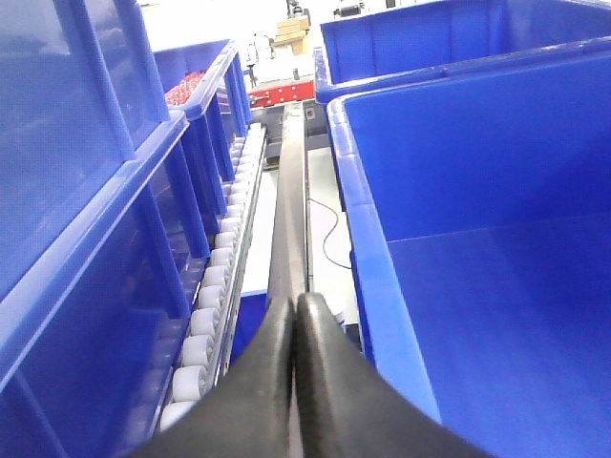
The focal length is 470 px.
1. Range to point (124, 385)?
328 mm.
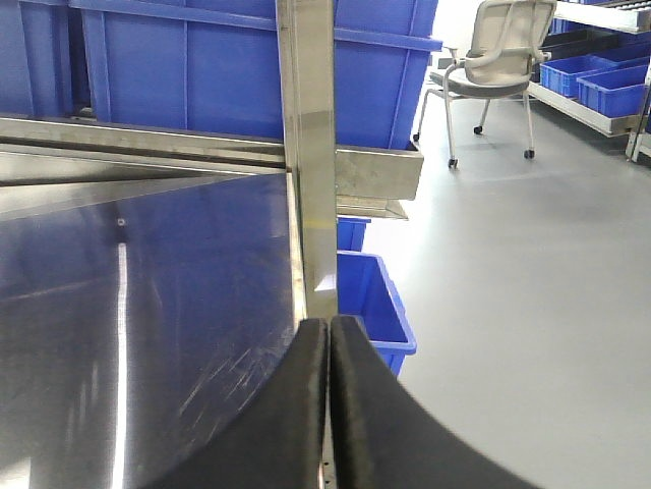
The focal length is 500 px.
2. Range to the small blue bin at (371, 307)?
1225 mm.
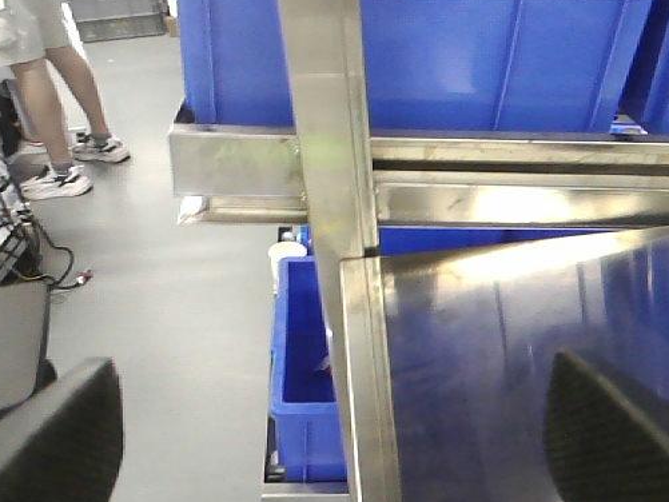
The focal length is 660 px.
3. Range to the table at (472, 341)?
515 mm.
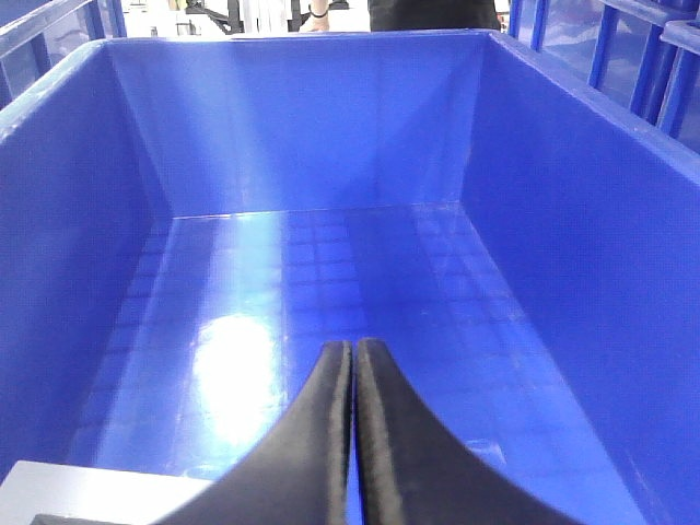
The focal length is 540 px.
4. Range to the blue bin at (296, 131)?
508 mm.
